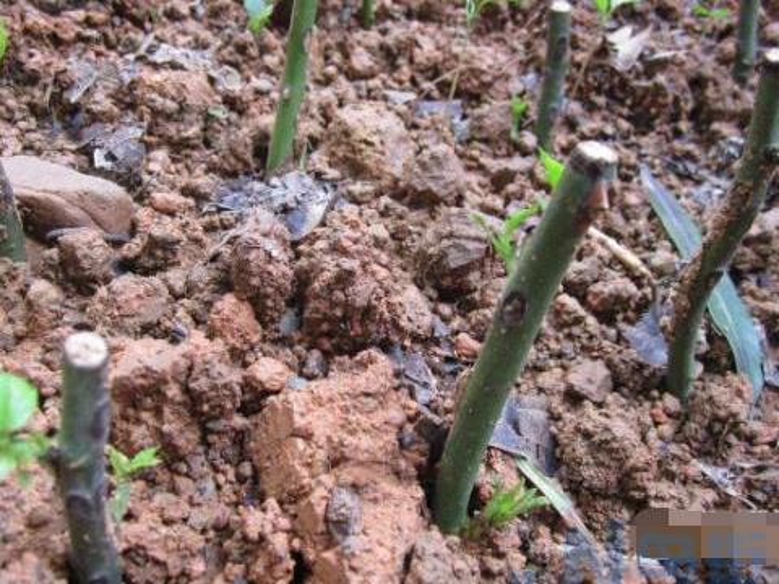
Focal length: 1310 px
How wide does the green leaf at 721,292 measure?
1.2 cm
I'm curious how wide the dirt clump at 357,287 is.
3.8 cm
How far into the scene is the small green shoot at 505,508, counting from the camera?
34.1 cm
